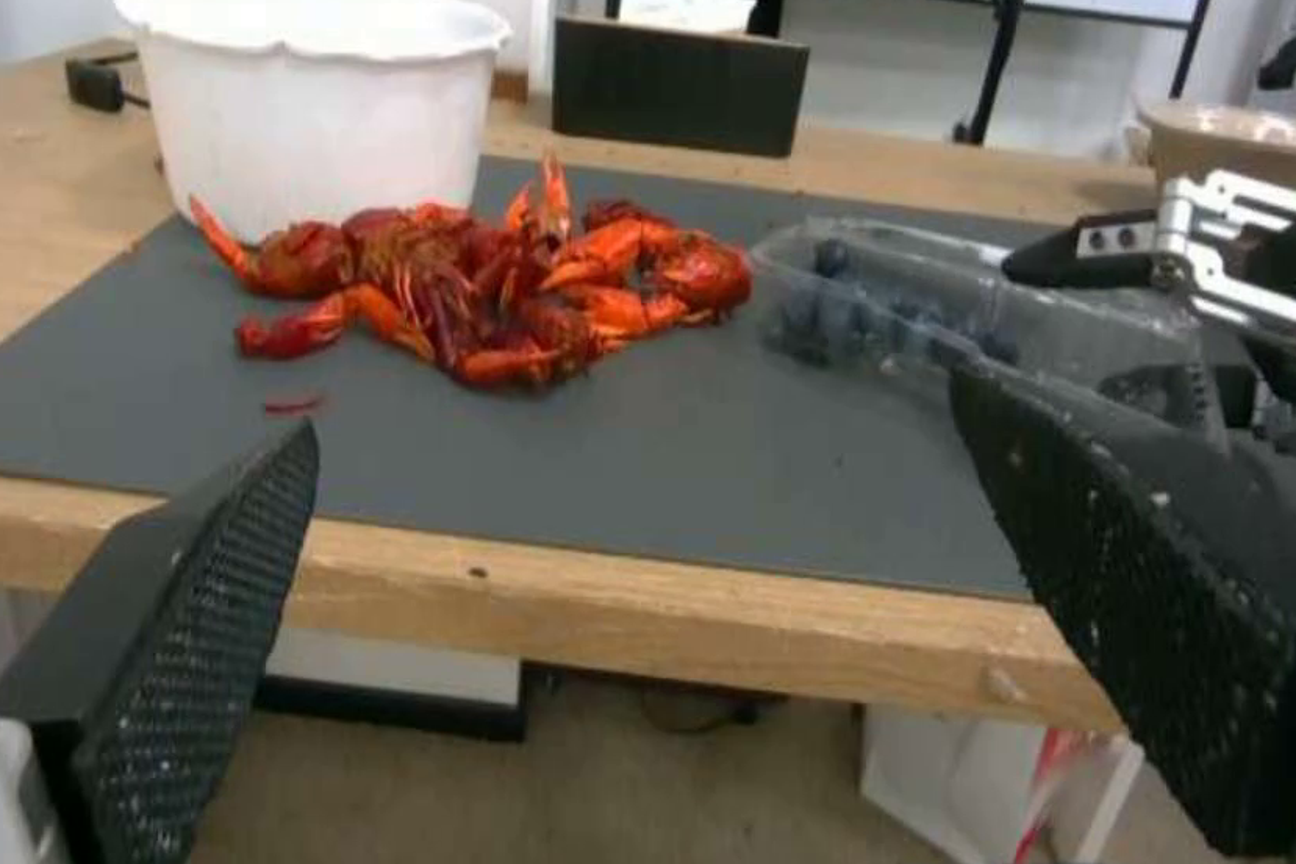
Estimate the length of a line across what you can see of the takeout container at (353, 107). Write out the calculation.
Actual size ~ 18.4 cm
Edges: (153, 112), (486, 104)
Apparent size = sqrt((486 - 153)**2 + (112 - 104)**2) = 333 px
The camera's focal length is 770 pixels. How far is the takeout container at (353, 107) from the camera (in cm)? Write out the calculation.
Depth = focal length * actual size / apparent size = 770 * 18.4 / 333 = 42.5 cm
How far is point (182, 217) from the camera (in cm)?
46.8
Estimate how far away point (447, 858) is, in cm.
102.4
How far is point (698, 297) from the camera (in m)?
0.401
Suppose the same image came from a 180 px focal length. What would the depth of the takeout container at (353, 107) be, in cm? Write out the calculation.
Depth = focal length * actual size / apparent size = 180 * 18.4 / 333 = 9.9 cm
